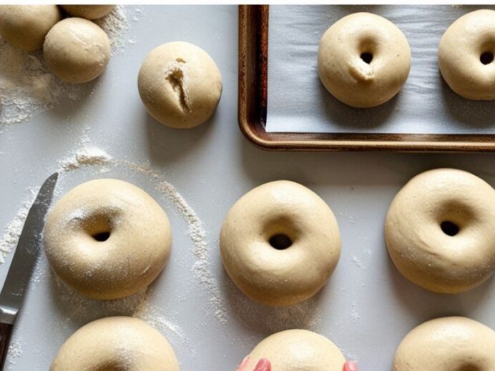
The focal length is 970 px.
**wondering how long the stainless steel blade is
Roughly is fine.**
Around 5 inches.

